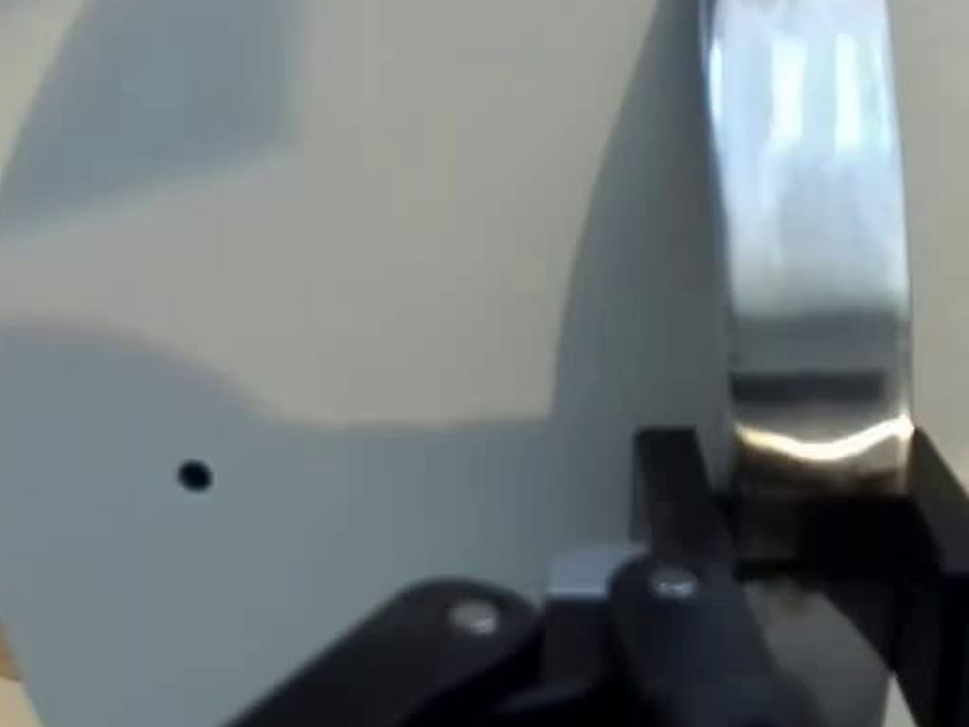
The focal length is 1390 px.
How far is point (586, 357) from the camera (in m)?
0.183
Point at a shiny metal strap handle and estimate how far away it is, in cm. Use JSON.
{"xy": [796, 42], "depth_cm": 15.8}
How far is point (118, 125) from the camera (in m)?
0.175
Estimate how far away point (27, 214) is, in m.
0.176
